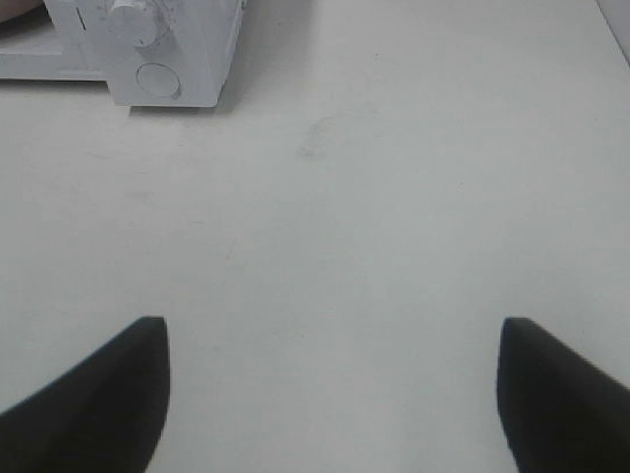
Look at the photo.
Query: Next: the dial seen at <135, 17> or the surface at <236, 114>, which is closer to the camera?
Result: dial seen at <135, 17>
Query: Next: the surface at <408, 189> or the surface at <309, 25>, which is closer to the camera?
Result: surface at <408, 189>
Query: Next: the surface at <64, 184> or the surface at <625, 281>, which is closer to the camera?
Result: surface at <625, 281>
